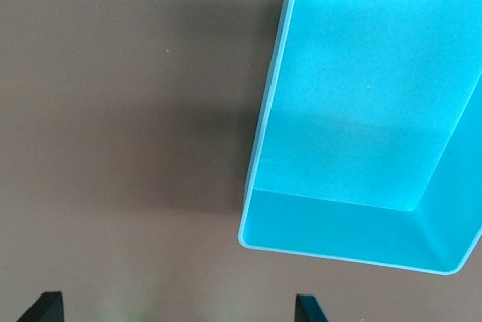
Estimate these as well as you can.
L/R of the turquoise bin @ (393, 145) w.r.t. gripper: Right.
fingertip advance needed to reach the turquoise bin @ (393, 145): 298 millimeters.
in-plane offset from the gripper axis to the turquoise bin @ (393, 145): 228 millimeters to the right and 44 millimeters up.
